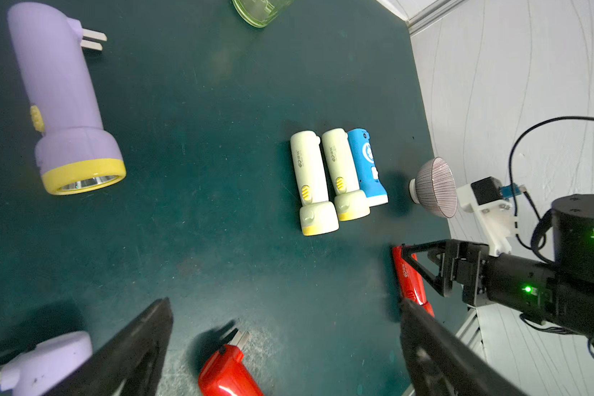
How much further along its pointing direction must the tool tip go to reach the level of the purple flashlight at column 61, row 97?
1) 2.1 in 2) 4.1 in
2) 4.1 in

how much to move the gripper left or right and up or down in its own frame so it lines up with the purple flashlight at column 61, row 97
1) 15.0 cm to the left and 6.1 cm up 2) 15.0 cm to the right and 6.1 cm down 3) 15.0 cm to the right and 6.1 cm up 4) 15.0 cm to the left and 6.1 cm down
1) 15.0 cm to the left and 6.1 cm up

